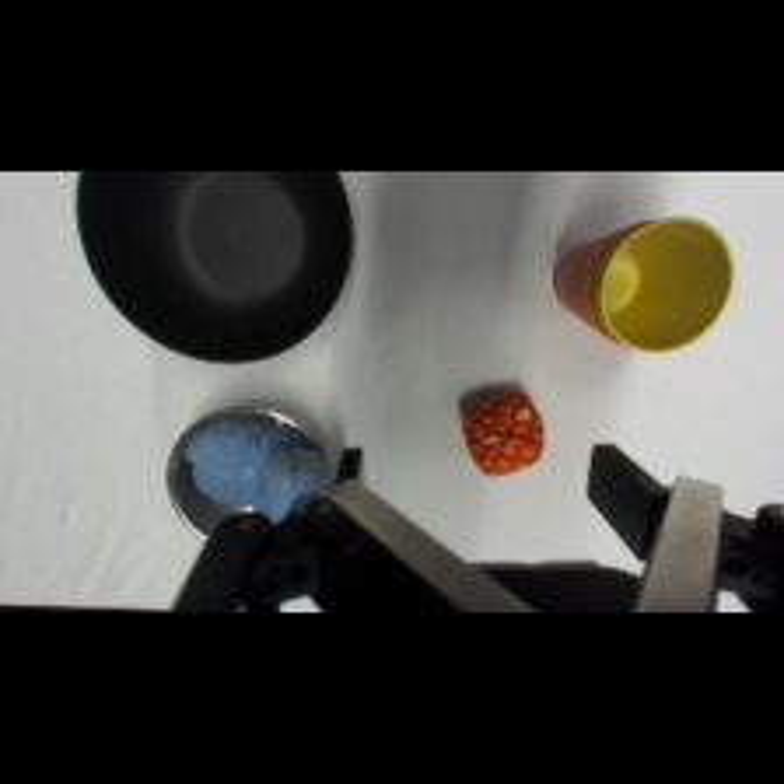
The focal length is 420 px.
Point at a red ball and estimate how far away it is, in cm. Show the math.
Pixel: (502, 432)
Edge pixels: (487, 399), (523, 471)
Apparent size = √((523 − 487)² + (471 − 399)²) = 80 px
True size ≈ 6.3 cm
Distance = focal length × true size ÷ apparent size = 420 × 6.3 ÷ 80 = 33.1 cm
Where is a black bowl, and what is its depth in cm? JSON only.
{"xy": [215, 260], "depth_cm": 33.3}
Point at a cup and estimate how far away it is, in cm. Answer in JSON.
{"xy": [649, 285], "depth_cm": 31.4}
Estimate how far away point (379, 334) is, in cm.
35.5
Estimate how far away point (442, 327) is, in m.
0.35
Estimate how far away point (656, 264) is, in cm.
30.3
